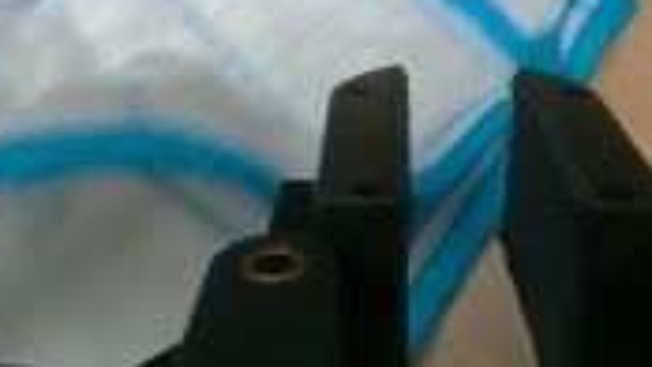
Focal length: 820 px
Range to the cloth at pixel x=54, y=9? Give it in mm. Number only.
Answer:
165
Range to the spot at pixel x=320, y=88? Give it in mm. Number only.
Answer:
160
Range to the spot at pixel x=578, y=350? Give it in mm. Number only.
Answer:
76
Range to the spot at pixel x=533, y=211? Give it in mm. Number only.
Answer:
88
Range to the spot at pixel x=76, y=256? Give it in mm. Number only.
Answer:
114
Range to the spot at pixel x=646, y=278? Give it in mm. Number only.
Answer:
74
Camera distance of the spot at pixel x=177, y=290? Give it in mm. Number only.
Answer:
121
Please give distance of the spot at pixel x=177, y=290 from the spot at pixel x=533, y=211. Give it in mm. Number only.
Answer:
56
